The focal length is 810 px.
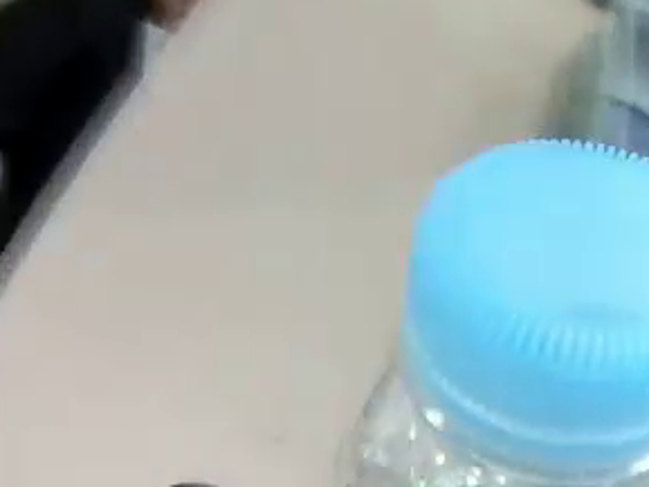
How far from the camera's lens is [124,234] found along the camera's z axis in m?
0.467

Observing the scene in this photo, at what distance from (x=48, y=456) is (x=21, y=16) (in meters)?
0.279

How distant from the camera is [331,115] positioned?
0.553 m

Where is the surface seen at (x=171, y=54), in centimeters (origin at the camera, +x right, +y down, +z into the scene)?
(-10.6, -12.6, 53.8)

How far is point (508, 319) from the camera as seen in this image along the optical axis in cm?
7.6

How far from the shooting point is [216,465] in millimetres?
420

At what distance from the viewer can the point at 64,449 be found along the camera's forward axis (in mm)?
400

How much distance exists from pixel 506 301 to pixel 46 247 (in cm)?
41.1

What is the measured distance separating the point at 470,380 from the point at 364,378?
0.393 m

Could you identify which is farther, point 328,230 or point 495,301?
point 328,230

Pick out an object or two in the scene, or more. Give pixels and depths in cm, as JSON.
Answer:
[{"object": "bottle", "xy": [540, 440], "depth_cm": 8.0}]

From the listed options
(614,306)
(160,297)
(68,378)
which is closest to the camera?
(614,306)

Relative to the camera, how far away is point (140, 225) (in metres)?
0.473

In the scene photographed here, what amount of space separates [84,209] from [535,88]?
362 mm

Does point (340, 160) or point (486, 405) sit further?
point (340, 160)

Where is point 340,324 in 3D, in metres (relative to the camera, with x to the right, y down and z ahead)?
(0.009, 0.048, 0.480)

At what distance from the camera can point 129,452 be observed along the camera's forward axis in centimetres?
41.0

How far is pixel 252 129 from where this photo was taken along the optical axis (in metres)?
0.528
